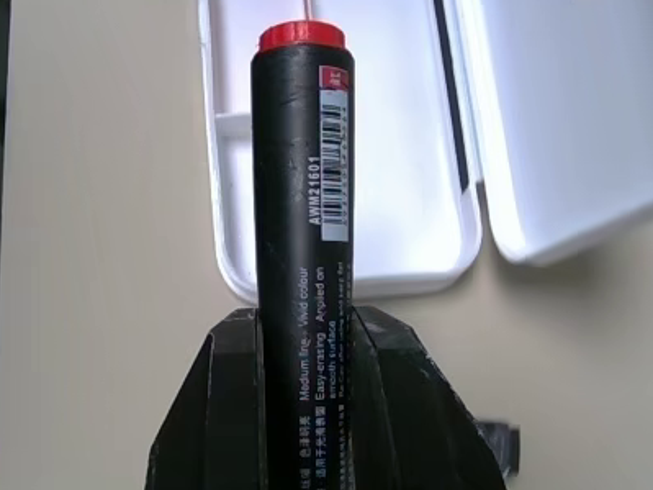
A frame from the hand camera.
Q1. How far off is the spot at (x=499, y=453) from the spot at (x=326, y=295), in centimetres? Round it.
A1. It's about 12 centimetres.

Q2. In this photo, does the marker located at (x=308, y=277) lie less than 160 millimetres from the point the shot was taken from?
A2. yes

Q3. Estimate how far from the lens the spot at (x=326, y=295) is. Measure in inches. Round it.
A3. That's 4 inches.

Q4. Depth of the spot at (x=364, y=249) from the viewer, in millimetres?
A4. 221 millimetres, roughly.

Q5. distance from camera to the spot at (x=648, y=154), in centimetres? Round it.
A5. The depth is 16 centimetres.

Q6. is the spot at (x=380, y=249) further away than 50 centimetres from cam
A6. no

